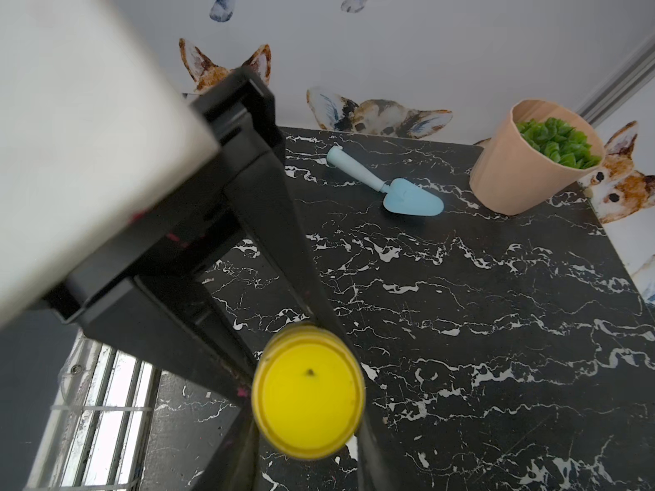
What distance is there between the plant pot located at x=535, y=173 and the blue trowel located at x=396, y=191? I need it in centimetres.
about 18.1 cm

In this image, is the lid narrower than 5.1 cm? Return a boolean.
true

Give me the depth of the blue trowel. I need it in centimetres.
about 44.8 cm

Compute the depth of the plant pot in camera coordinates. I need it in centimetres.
about 37.8 cm

